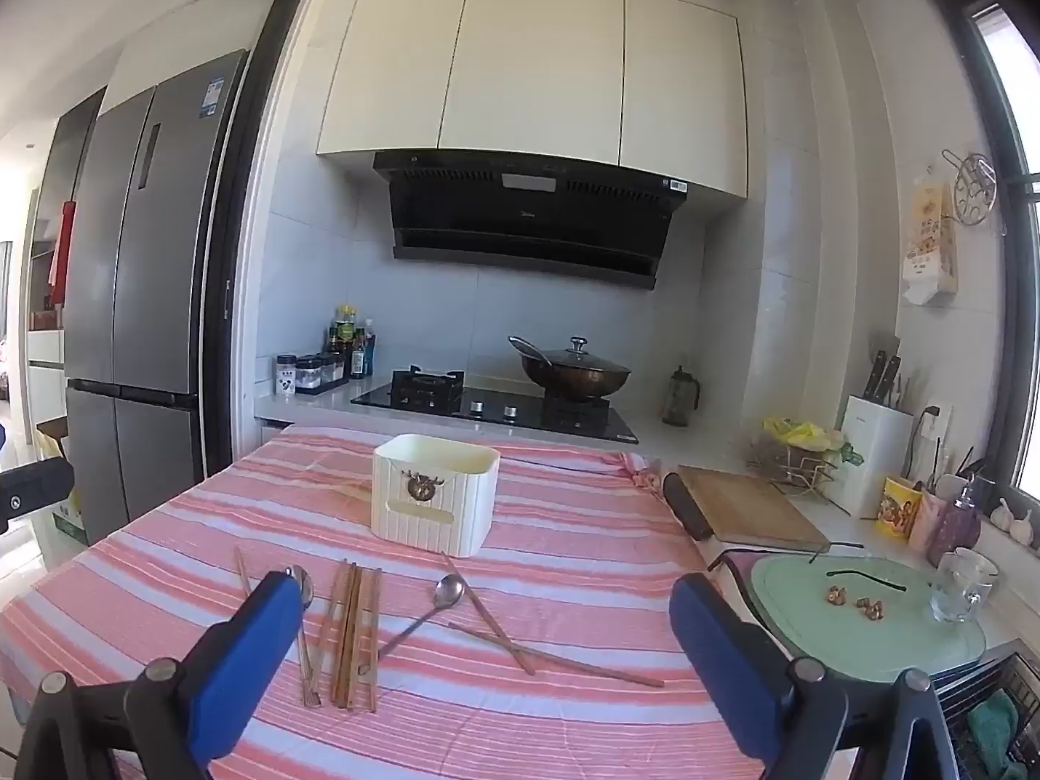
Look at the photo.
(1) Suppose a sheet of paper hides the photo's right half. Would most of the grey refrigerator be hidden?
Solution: no
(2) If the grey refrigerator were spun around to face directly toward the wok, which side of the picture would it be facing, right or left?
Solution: right
